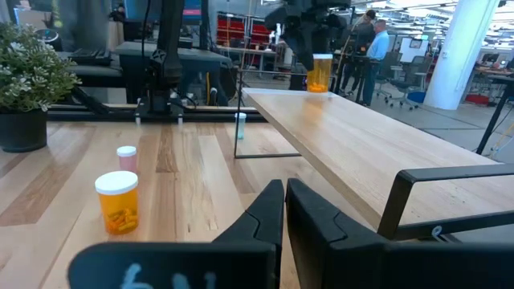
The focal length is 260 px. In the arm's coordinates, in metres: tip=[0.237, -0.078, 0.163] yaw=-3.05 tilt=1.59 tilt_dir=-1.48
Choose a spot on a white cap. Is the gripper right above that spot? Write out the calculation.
White cap: pixel (116, 183)
Spot straight below the gripper: below the image
Gap right in the image ≈ -0.166 m
Gap up in the image ≈ 0.170 m
Image right, in the arm's axes = (cos(yaw), sin(yaw)) = (cos(-3.05), sin(-3.05)) = (-0.996, -0.091)
Image up, in the arm's axes = (-sin(yaw), cos(yaw)) = (0.091, -0.996)
Move = gap right · image right + gap up · image up = -0.166 · (-0.996, -0.091) + 0.170 · (0.091, -0.996) = (0.181, -0.154) m
New position = tip + move = (0.237, -0.078) + (0.181, -0.154) = (0.418, -0.232) m
Length of the move = √(0.181² + (-0.154)²) = 0.238 m
Lined up (within 0.02 m)? 0.238 ≥ 0.02, so no
